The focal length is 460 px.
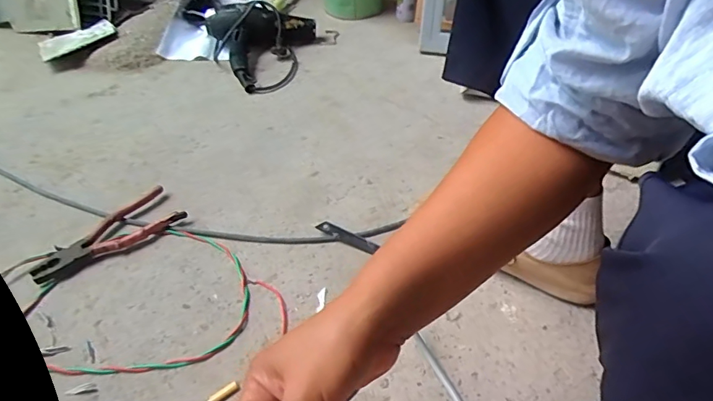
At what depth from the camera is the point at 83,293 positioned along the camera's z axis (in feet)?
1.852

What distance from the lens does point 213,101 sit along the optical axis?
0.866 m

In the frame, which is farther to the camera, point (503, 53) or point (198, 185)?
point (198, 185)

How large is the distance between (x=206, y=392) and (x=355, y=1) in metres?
0.902

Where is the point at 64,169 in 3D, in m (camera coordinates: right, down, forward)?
(-0.463, -0.049, 0.733)

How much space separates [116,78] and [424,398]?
2.794 ft

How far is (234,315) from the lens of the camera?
538mm

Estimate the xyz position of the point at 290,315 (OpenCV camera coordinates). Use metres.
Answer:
(-0.077, 0.135, 0.541)

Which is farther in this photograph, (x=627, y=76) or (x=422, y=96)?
(x=422, y=96)

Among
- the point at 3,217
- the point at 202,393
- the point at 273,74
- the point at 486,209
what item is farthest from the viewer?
the point at 273,74

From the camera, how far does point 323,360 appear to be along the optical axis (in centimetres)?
26.1

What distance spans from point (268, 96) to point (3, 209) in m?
0.453

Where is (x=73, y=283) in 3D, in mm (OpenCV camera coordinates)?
(-352, 104, 574)

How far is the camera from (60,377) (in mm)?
488

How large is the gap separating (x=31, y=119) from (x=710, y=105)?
3.169 ft

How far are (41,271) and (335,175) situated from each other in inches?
15.94

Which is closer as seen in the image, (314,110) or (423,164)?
(423,164)

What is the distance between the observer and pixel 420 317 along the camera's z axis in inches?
11.70

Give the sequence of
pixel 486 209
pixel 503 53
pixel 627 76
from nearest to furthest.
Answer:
pixel 627 76
pixel 486 209
pixel 503 53

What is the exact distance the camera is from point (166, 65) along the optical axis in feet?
3.161

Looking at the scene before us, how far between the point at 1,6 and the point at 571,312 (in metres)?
1.345

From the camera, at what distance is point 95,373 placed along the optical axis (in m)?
0.491

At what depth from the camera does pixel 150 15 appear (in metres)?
1.046
